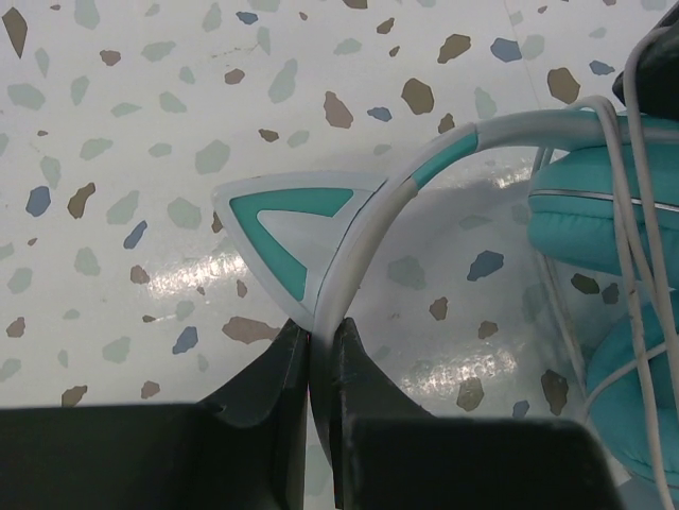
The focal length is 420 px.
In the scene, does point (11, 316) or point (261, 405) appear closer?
point (261, 405)

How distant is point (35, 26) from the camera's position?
213 mm

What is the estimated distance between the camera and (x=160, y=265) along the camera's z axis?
20.3 cm

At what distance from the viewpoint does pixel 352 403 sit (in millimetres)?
75

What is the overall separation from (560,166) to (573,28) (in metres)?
0.117

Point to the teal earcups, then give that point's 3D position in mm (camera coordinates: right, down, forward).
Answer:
(599, 218), at (76, -12, 122)

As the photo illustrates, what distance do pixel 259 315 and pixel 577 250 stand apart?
138 millimetres

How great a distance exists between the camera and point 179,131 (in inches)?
8.13

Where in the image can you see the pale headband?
(395, 205)

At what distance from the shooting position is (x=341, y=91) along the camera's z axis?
0.205 m

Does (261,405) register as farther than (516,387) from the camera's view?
No

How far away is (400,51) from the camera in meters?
0.205

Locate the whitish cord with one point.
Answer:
(631, 235)

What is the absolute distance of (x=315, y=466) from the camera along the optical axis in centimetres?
19.4

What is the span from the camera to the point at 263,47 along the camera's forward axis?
20.8 centimetres

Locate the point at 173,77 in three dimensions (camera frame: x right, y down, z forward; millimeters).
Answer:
(-88, -92, 209)

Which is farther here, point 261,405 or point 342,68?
point 342,68

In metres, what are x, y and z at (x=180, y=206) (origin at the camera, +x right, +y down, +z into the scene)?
(-0.082, -0.026, 0.204)

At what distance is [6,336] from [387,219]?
20.4cm

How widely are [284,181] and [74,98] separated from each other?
163 millimetres
